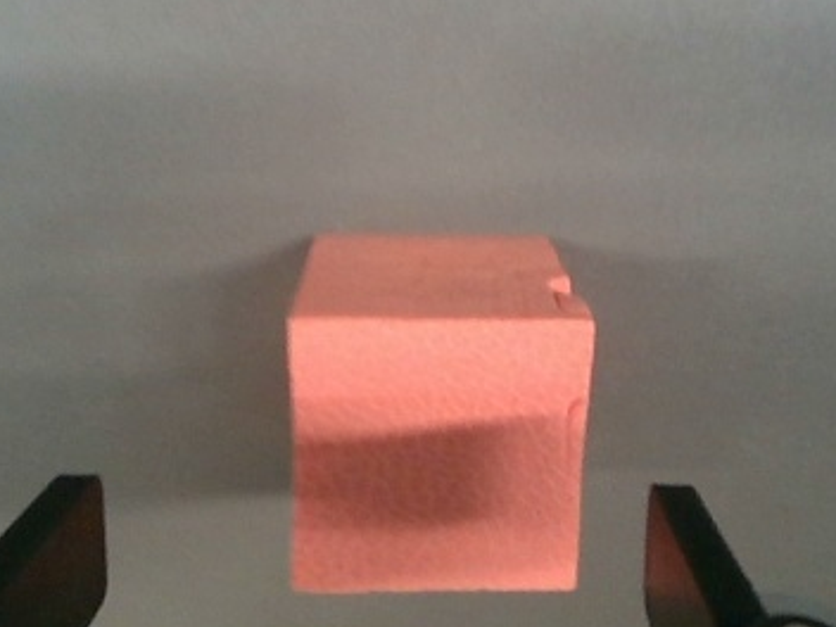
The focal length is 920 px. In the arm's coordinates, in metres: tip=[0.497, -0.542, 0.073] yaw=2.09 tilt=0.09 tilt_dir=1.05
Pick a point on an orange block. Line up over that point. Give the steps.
Orange block: at (442, 416)
Going straight down, the gripper lands at: (378, 497)
Offset right in the picture ≈ 0.013 m
Offset up in the picture ≈ 0.016 m
Picture right, in the arm's axes = (cos(yaw), sin(yaw)) = (cos(2.09), sin(2.09)) = (-0.496, 0.868)
Picture up, in the arm's axes = (-sin(yaw), cos(yaw)) = (-0.868, -0.496)
Move = offset right × picture right + offset up × picture up = 0.013 × (-0.496, 0.868) + 0.016 × (-0.868, -0.496) = (-0.020, 0.003) m
New position = tip + move = (0.497, -0.542) + (-0.020, 0.003) = (0.477, -0.539) m
Distance to move = √((-0.020)² + 0.003²) = 0.02022 m
Lined up before moving (within 0.02 m)? 0.02022 ≥ 0.02, so no
